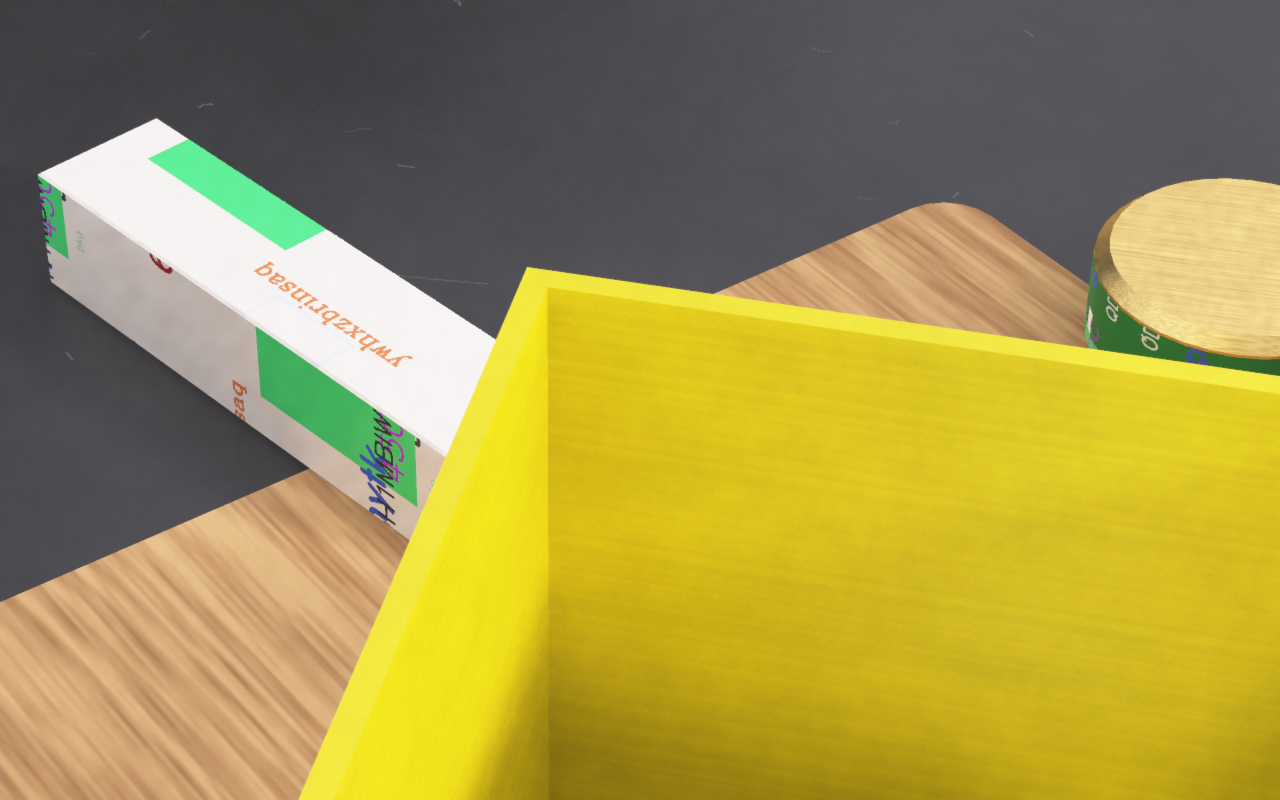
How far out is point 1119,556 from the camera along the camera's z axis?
2.151 ft

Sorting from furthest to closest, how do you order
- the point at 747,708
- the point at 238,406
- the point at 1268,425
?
the point at 238,406 > the point at 747,708 > the point at 1268,425

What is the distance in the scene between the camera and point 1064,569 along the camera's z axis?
0.66m

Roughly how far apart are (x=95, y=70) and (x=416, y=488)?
26.5 cm

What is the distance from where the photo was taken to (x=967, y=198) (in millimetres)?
973

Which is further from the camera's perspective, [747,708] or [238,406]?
[238,406]

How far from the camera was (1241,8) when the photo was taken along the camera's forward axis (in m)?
1.06

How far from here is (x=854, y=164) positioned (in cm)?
98.6

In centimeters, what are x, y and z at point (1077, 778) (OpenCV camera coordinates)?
(9.8, 8.5, 69.7)

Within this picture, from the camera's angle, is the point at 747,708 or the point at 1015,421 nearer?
the point at 1015,421

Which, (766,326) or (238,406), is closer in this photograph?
(766,326)

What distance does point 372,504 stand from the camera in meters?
0.85

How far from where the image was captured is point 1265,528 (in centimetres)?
64.3

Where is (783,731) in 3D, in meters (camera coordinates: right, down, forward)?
(0.033, 0.075, 0.708)

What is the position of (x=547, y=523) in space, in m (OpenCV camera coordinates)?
(-0.020, 0.027, 0.685)

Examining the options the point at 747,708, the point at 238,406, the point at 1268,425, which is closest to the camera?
the point at 1268,425

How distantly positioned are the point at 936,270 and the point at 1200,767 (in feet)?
0.93

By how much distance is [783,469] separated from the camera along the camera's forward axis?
2.170ft

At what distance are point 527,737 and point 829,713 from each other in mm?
68

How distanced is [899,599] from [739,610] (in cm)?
3.7

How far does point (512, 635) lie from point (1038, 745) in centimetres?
12.2

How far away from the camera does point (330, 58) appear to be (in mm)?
1030

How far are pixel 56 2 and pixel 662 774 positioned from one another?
446 mm
